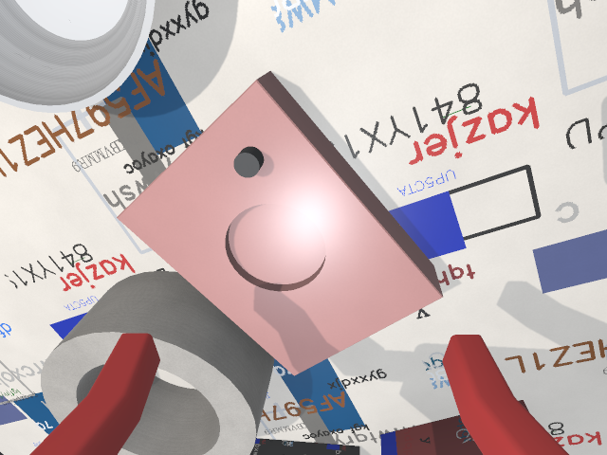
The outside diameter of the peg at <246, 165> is 10 mm.
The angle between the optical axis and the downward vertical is 29 degrees.
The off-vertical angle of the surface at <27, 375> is 90 degrees.
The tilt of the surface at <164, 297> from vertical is 0 degrees.
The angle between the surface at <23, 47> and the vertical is 39 degrees.
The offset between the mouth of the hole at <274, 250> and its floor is 5 mm.
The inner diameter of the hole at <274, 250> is 45 mm.
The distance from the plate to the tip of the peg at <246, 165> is 8 mm.
